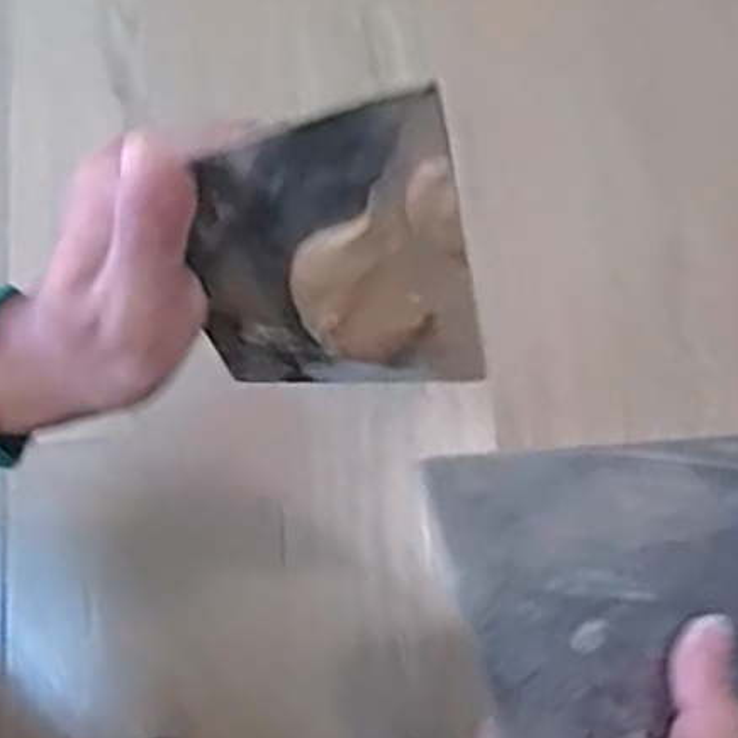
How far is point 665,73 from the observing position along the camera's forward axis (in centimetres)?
88.8

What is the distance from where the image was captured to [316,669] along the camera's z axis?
700 mm

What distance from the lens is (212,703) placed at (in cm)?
69.7

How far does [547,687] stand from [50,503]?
508 millimetres

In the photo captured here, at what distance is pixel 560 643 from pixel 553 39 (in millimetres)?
700

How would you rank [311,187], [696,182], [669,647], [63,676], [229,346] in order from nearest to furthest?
1. [311,187]
2. [669,647]
3. [229,346]
4. [63,676]
5. [696,182]

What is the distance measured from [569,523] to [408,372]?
8.4 cm

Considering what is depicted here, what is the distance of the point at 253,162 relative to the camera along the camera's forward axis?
0.279 metres

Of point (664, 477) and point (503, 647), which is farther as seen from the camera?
point (664, 477)

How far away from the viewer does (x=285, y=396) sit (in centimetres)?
73.7

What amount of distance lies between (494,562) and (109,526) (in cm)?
47.8

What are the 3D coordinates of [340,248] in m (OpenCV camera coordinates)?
(-0.009, -0.037, 0.308)

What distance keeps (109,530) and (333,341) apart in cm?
44.6

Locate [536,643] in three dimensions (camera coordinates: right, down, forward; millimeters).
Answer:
(53, 86, 315)

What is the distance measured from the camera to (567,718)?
31.0cm

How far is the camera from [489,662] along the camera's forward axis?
309 millimetres

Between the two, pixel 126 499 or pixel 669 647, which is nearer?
pixel 669 647

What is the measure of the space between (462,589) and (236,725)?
43.8cm

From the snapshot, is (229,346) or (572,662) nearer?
(572,662)

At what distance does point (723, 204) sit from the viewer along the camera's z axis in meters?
0.869

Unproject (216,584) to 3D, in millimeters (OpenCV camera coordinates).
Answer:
(-110, 155, 721)

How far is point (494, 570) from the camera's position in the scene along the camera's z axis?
0.316m

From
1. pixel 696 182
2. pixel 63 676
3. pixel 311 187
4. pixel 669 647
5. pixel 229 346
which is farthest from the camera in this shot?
pixel 696 182
